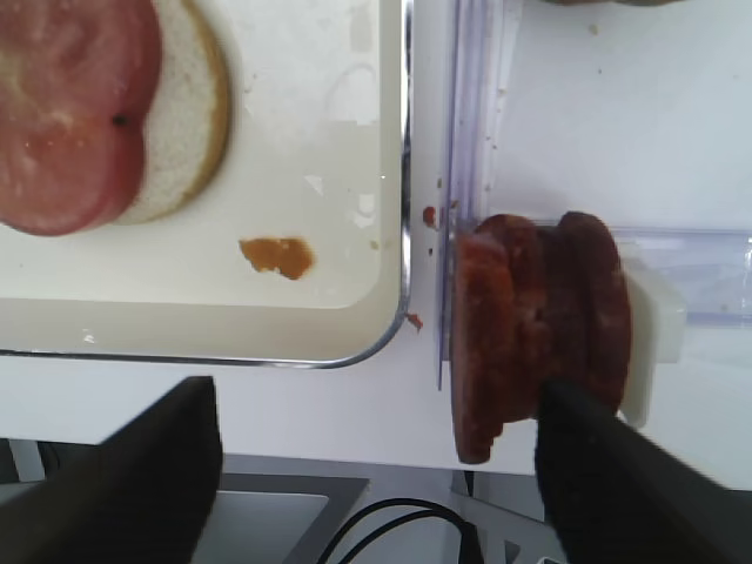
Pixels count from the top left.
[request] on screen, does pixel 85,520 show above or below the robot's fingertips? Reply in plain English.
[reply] Pixel 85,520 appears below the robot's fingertips in the photo.
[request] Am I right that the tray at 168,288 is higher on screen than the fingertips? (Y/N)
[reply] Y.
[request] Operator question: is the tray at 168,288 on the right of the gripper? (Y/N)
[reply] N.
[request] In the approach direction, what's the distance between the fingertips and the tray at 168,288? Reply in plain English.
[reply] The remaining forward travel before the fingers are even with the tray at 168,288 is 0.10 meters.
